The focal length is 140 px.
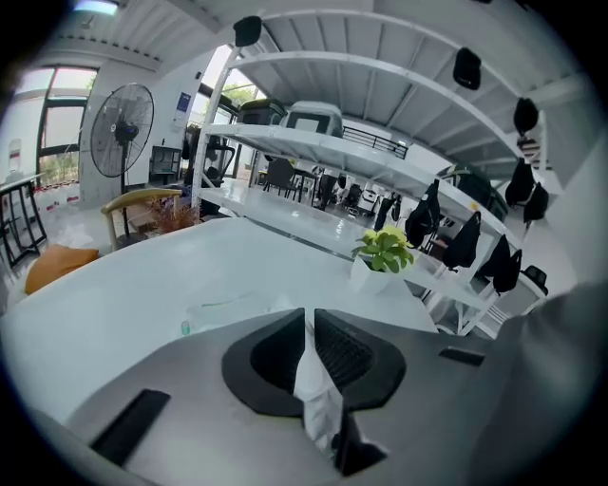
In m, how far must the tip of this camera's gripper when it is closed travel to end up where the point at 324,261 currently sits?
0.273

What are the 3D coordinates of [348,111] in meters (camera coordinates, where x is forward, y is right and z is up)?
(0.809, 0.303, 0.941)

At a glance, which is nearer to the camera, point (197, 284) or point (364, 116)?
point (197, 284)

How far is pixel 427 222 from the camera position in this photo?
420mm

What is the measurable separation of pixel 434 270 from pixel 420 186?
528mm

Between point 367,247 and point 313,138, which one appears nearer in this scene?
point 367,247

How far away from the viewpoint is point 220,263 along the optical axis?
0.255 meters

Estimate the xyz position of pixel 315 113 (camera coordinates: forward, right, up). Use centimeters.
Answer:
(57.0, 4.7, 63.1)

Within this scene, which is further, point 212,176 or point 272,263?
point 212,176

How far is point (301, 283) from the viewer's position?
0.905ft

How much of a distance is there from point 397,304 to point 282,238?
35.9cm

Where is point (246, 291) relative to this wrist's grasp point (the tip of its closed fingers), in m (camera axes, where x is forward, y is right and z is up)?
(0.105, -0.105, -0.029)

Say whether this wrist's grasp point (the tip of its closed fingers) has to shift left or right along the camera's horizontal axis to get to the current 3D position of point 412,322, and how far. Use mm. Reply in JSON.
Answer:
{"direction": "right", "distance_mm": 216}

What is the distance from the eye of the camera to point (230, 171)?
4775 millimetres

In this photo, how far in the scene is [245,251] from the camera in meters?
0.320

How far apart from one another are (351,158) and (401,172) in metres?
0.306

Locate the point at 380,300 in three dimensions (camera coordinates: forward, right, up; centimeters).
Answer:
(28.4, 16.4, -13.2)

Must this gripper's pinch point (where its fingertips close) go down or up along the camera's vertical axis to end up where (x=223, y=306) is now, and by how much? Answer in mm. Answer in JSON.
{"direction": "down", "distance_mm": 38}

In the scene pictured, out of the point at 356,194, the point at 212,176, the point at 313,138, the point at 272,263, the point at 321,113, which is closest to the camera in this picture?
the point at 272,263

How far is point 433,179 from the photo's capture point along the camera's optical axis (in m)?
0.402

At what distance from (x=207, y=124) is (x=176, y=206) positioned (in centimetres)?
46.5

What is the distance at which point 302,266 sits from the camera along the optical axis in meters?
0.331

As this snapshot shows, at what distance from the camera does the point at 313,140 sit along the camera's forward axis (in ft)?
1.572

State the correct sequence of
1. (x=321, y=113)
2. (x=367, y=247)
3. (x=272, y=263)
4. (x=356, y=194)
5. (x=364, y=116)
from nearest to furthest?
(x=367, y=247), (x=272, y=263), (x=321, y=113), (x=364, y=116), (x=356, y=194)

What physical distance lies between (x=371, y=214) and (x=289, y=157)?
4999mm

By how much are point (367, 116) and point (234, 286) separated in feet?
4.097

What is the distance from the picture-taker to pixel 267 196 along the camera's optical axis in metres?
1.054
